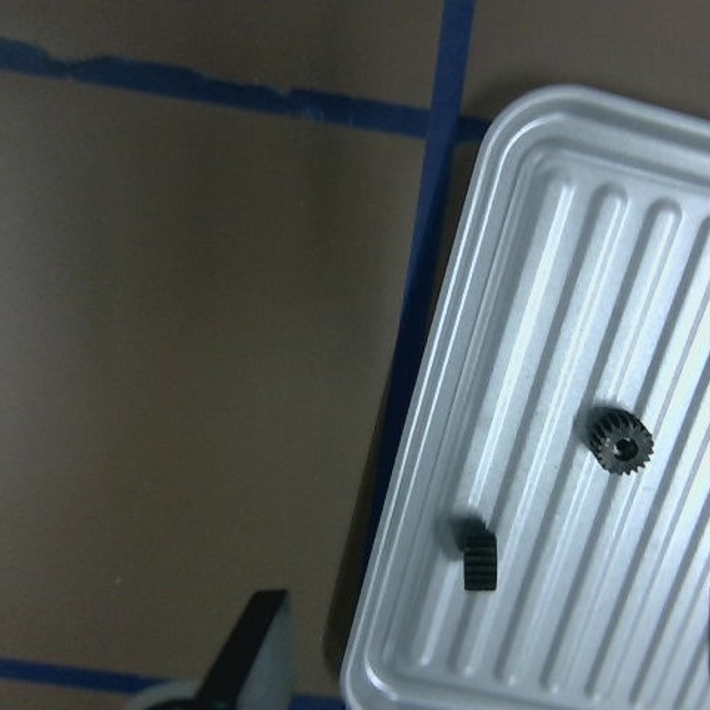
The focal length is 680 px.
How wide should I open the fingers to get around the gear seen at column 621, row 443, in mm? 23 mm
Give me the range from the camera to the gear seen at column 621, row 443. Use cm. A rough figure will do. 25 cm
